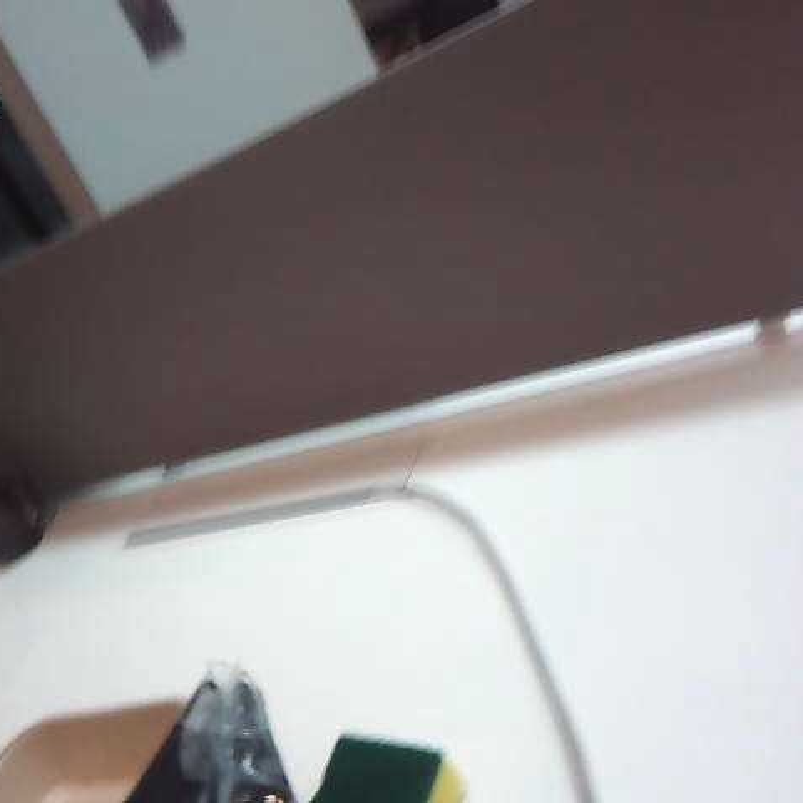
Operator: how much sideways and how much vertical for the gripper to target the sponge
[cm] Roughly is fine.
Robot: 5 to the right; 29 down
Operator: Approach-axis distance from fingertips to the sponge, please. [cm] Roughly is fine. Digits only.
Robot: 18
